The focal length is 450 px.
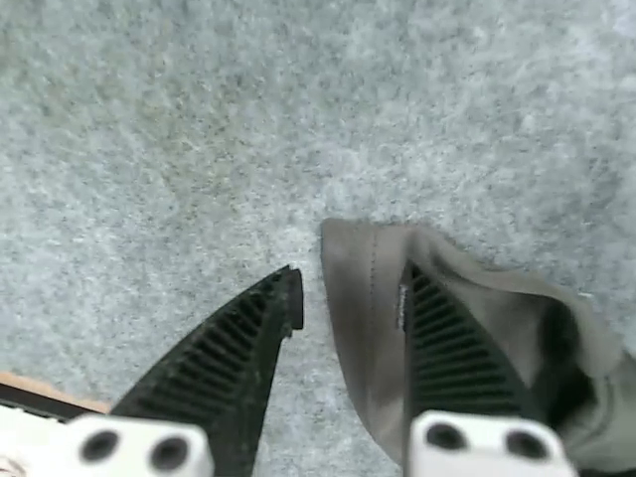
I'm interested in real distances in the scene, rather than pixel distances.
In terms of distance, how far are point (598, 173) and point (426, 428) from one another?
0.094 meters

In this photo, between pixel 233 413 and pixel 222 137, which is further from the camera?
pixel 222 137

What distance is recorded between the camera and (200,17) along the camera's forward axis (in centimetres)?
11.6

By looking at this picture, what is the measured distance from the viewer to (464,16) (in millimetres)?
111

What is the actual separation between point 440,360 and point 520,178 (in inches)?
2.51

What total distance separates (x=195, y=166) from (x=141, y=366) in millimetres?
95

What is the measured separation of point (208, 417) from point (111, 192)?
0.088 metres

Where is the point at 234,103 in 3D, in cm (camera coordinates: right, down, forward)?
(-2.2, -3.6, 12.6)

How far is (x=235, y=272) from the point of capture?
0.156 meters

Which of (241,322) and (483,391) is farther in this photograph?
(241,322)

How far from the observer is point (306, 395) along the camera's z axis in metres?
0.185

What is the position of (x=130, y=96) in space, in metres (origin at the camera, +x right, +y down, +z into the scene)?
(-0.051, -0.038, 0.128)

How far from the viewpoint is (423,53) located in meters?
0.116

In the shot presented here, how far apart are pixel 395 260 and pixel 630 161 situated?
0.230ft

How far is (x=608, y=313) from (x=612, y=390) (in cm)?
2.4

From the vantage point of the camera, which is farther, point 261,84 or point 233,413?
point 261,84

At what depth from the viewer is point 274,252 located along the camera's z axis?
150 millimetres

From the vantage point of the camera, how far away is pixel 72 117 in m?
0.132

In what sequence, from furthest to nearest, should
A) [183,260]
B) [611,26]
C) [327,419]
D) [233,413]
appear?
[327,419], [183,260], [611,26], [233,413]

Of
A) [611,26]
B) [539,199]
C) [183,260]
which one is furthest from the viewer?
[183,260]

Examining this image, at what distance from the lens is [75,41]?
0.121 meters

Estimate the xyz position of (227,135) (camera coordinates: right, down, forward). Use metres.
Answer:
(-0.025, -0.028, 0.131)

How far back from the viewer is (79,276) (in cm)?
16.3
